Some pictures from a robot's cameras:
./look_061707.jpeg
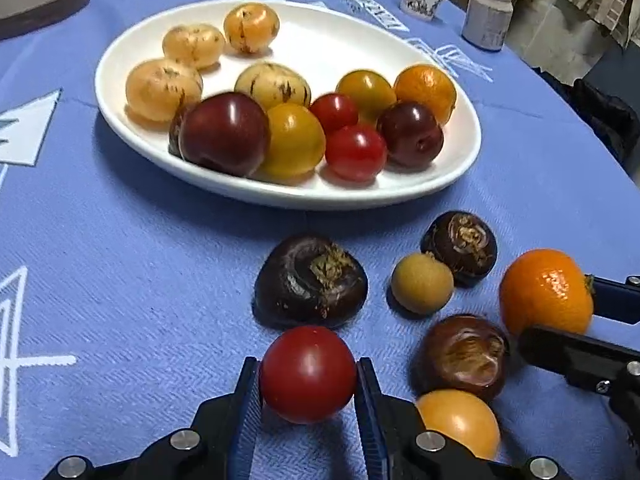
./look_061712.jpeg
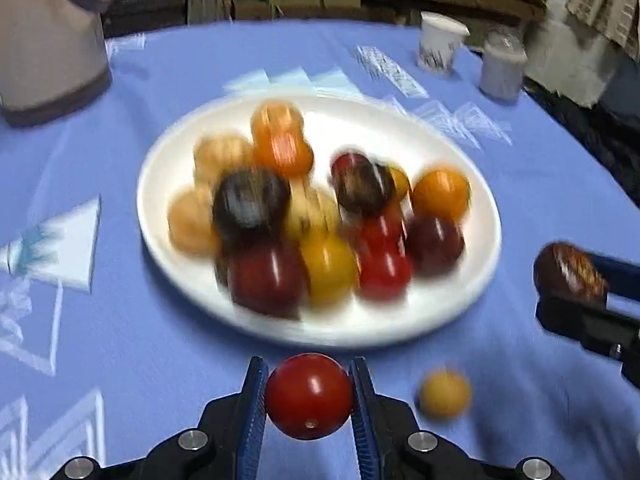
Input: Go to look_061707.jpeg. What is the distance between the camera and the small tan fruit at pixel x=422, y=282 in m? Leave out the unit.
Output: 0.162
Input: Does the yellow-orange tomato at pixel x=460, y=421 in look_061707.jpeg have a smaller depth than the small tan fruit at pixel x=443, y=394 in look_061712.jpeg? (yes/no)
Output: Yes
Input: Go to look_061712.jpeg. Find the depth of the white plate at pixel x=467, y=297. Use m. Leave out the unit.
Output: 0.202
